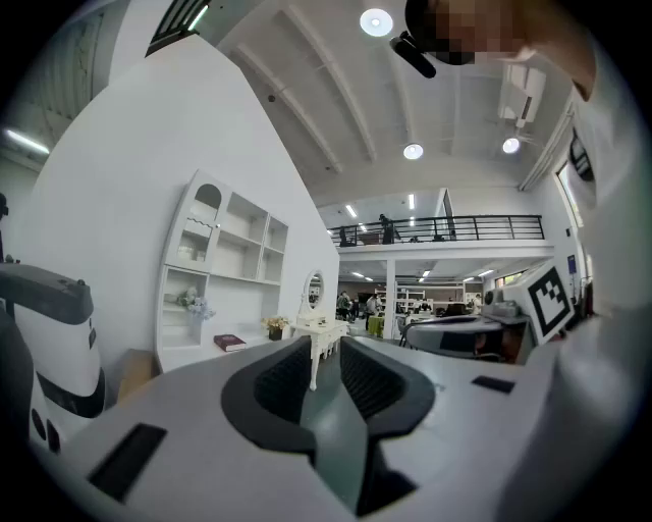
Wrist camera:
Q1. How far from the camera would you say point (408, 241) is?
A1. 458.4 cm

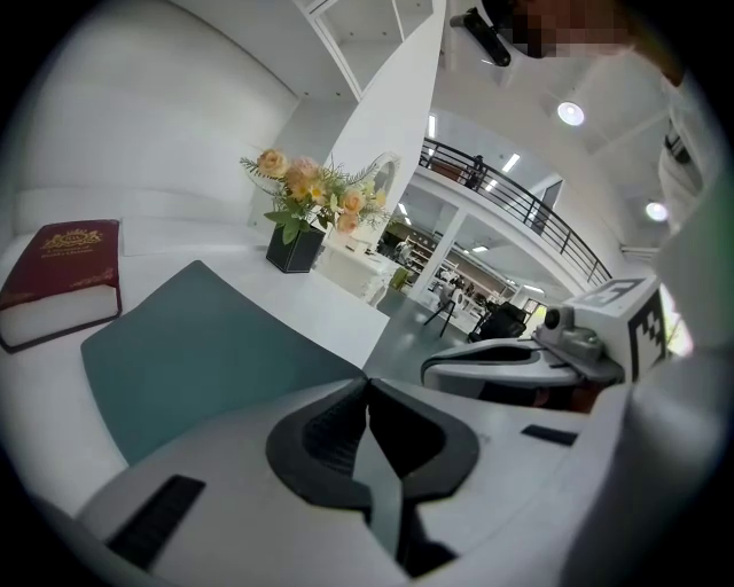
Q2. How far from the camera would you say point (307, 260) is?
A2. 43.5 cm

